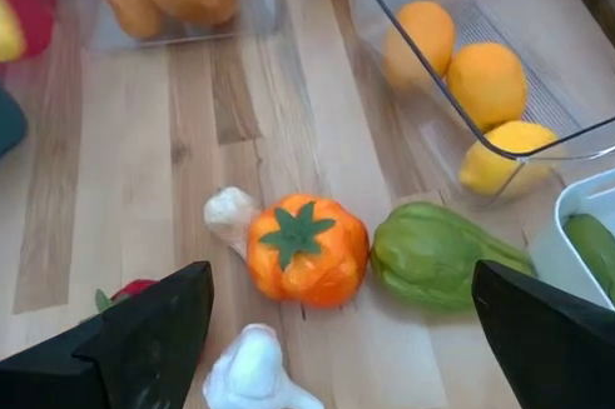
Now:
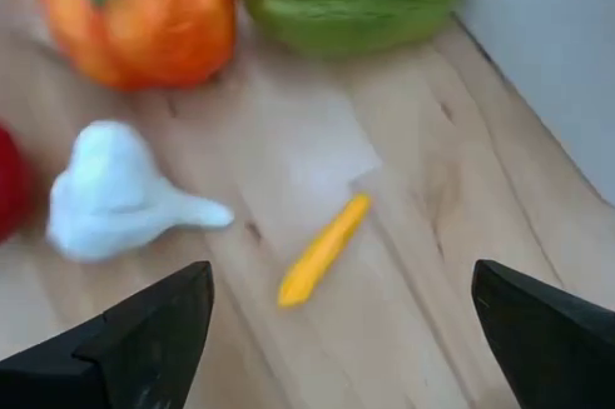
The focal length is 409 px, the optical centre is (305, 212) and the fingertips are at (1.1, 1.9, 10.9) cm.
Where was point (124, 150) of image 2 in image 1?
[269, 356]
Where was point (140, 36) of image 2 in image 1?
[300, 285]
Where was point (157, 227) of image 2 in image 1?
out of view
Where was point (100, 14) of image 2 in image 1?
[281, 268]
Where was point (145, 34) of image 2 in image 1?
[304, 284]
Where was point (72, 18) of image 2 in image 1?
[263, 264]
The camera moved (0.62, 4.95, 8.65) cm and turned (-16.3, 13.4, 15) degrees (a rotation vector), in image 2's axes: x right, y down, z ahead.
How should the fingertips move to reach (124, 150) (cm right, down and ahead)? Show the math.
Same point in image 1: (269, 356)
Lens distortion: small
Corrected for the turn = (269, 356) rotated by (16.3, -13.4, -15) degrees = (198, 255)
Disparity in y = 255 - 150 = 105 px
Pixels from centre = 255 - 212 = 43 px
Depth = (focal length * move down - pixels from centre * move ahead) / disparity = (409 * 4.95 - 43 * 8.65) / 105 = (2024.55 - 371.95) / 105 = 1652.6 / 105 = 15.7 cm
Right of the camera = (x - centre x) * depth / focal length = (124 - 305) * 15.7 / 409 = -6.9 cm
Down from the camera = (y - centre y) * depth / focal length = (150 - 212) * 15.7 / 409 = -2.4 cm
Offset = (right, down, depth) - fingertips = (-6.9, -2.4, 15.7) - (1.1, 1.9, 10.9) = (-8.0, -4.3, 4.8) cm
Between the fingers? no
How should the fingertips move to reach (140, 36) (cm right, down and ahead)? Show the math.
Same point in image 1: (300, 285)
Lens distortion: small
Corrected for the turn = (300, 285) rotated by (16.3, -13.4, -15) degrees = (208, 180)
Disparity in y = 180 - 36 = 144 px
Pixels from centre = 180 - 212 = -32 px
Depth = (focal length * move down - pixels from centre * move ahead) / disparity = (409 * 4.95 - (-32) * 8.65) / 144 = (2024.55 - (-276.8)) / 144 = 2301.35 / 144 = 16.0 cm
Right of the camera = (x - centre x) * depth / focal length = (140 - 305) * 16.0 / 409 = -6.5 cm
Down from the camera = (y - centre y) * depth / focal length = (36 - 212) * 16.0 / 409 = -6.9 cm
Offset = (right, down, depth) - fingertips = (-6.5, -6.9, 16.0) - (1.1, 1.9, 10.9) = (-7.6, -8.8, 5.1) cm
Between the fingers? no
